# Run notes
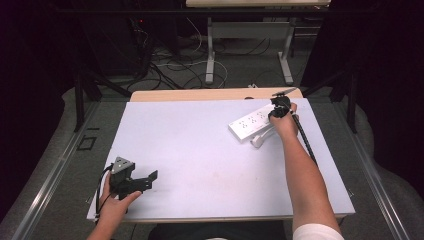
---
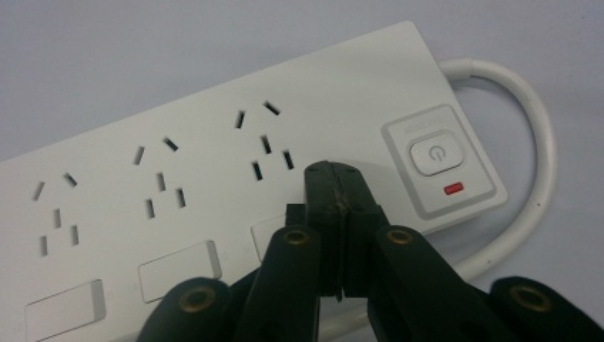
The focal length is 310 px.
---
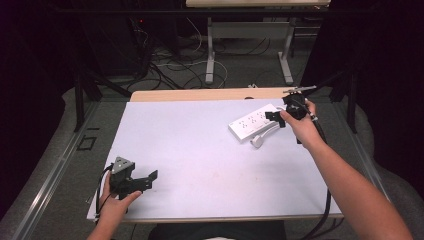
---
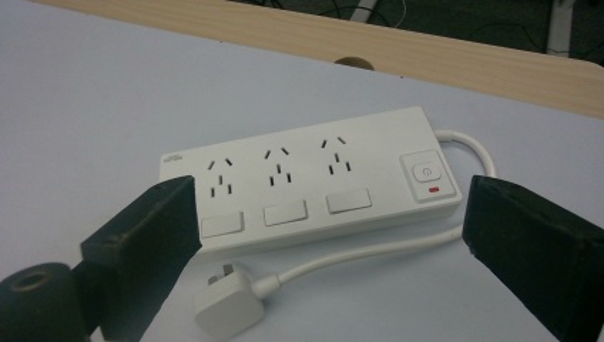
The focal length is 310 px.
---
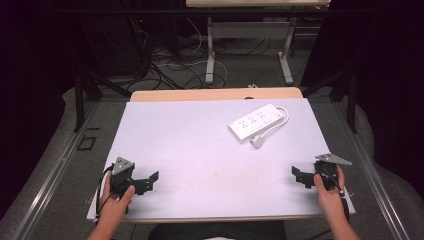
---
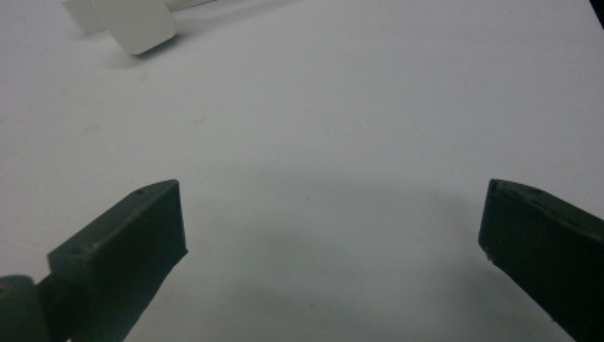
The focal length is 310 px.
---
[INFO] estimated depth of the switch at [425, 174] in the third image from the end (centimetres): 21.4
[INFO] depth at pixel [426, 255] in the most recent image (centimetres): 10.8
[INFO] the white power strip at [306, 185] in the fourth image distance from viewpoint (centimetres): 22.1
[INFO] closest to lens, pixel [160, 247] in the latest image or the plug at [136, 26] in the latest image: pixel [160, 247] in the latest image
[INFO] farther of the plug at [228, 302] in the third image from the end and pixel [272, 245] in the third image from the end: pixel [272, 245] in the third image from the end
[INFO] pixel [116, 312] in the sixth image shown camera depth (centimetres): 6.2
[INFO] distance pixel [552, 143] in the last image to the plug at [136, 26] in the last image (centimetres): 22.2
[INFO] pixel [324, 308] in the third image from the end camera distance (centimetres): 20.5
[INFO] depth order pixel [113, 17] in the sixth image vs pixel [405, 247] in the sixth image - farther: pixel [113, 17] in the sixth image
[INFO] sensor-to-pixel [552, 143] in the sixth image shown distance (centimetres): 12.8
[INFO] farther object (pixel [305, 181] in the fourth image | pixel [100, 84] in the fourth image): pixel [100, 84] in the fourth image
